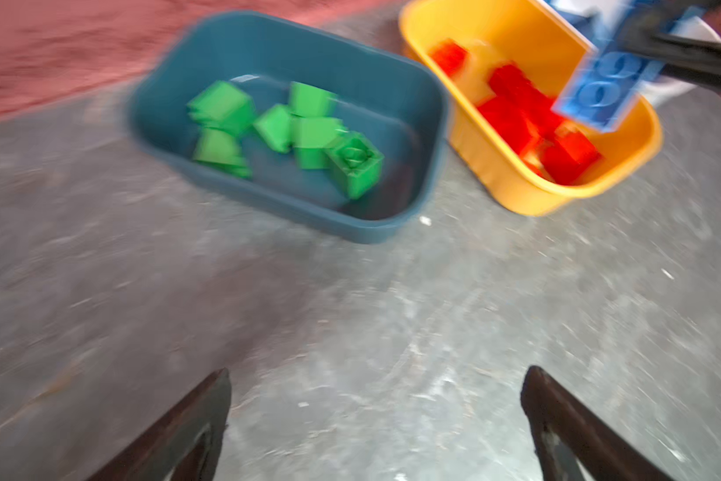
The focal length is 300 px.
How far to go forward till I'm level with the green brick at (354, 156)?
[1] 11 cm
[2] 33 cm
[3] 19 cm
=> [3]
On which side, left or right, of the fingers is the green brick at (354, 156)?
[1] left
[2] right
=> [1]
